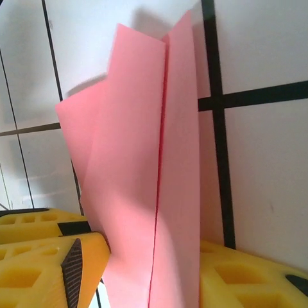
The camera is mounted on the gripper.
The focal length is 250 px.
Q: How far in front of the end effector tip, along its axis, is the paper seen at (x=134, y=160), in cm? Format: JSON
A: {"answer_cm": 1.9}
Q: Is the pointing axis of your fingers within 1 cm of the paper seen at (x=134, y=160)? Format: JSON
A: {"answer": false}
